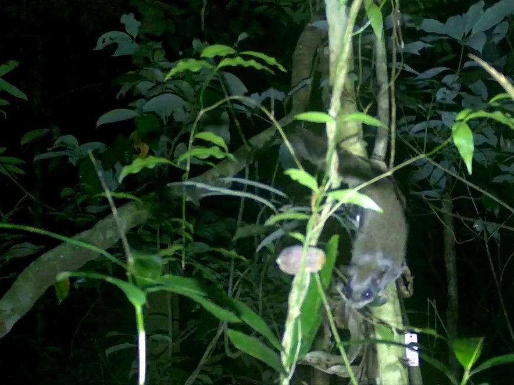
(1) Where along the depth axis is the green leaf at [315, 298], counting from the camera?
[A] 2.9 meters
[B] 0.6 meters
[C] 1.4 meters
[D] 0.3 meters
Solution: [C]
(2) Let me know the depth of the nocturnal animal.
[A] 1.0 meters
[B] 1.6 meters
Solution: [B]
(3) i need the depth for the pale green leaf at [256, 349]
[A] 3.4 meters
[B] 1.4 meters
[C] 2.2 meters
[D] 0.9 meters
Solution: [B]
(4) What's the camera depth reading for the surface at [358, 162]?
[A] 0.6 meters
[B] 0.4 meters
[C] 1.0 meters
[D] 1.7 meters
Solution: [D]
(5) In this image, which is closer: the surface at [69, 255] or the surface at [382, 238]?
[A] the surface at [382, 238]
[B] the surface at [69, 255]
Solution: [A]
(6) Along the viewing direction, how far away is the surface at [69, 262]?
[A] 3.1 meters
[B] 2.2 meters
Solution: [B]
